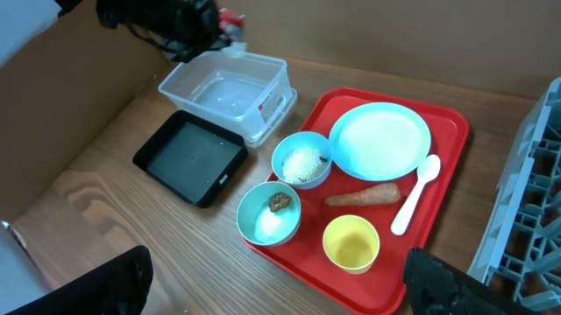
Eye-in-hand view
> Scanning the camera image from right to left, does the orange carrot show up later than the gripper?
no
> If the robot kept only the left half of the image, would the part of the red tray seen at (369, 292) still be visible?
no
